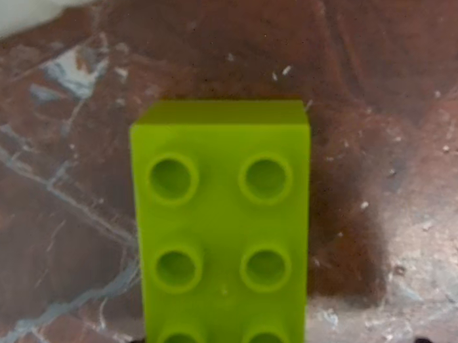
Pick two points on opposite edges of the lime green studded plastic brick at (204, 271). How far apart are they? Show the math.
Actual size ≈ 3.0 cm
Edges: (142, 271), (306, 271)
Size in the image = 306 - 142 = 164 px
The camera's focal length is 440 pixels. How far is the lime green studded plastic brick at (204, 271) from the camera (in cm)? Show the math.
Depth = focal length × actual size / size in the image = 440 × 3.0 / 164 = 8.0 cm
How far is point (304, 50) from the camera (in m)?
0.093
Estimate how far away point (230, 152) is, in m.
0.077
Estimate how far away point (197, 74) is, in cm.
9.4
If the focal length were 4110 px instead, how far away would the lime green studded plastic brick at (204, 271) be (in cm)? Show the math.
Depth = focal length × actual size / size in the image = 4110 × 3.0 / 164 = 75.2 cm
